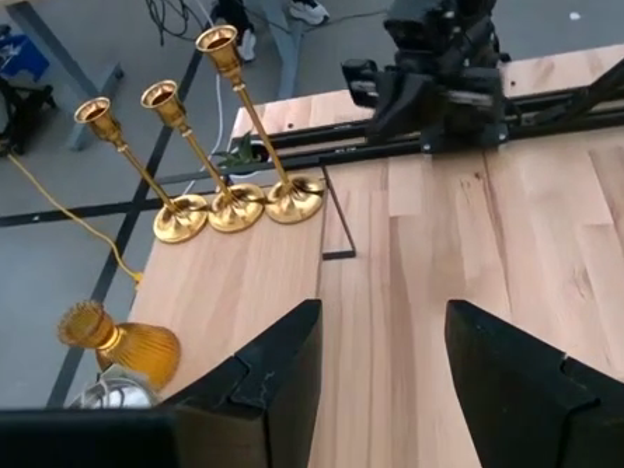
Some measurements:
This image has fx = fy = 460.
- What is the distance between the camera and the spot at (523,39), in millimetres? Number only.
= 2101
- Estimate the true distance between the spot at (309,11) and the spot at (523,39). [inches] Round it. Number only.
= 48
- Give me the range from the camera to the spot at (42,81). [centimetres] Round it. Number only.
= 307
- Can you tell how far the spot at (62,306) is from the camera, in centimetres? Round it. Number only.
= 190
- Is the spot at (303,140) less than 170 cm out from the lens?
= yes
